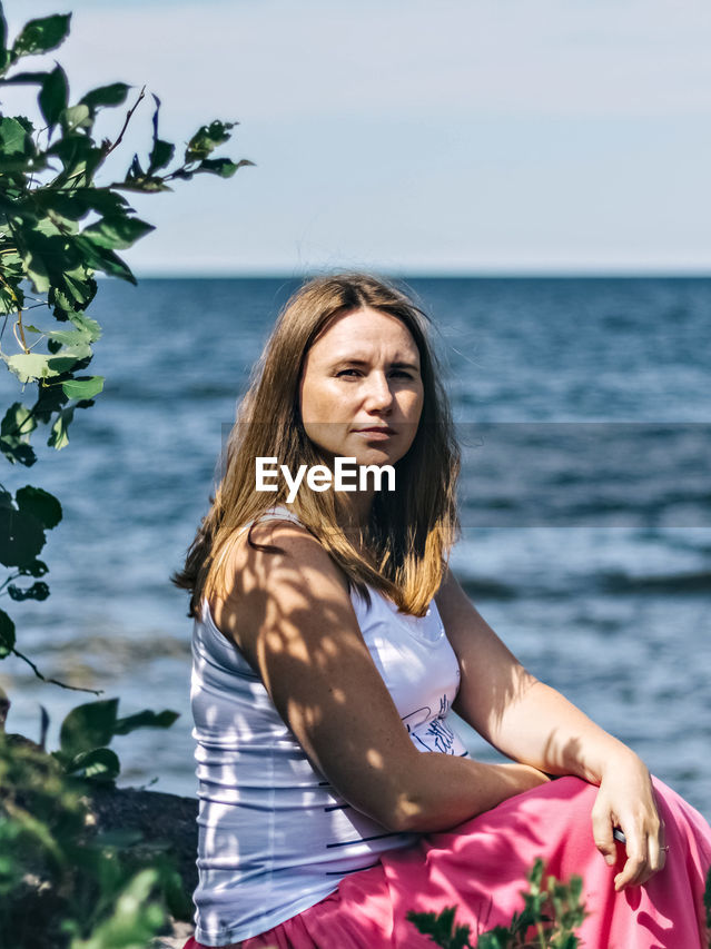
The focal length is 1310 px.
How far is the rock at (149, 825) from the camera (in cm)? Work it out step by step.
Endpoints: (91, 806), (198, 806)
Actual size ≈ 25.7 cm
Size in the image = 198 − 91 = 107 px
Depth = focal length × actual size ÷ size in the image = 1310 × 25.7 ÷ 107 = 314.6 cm
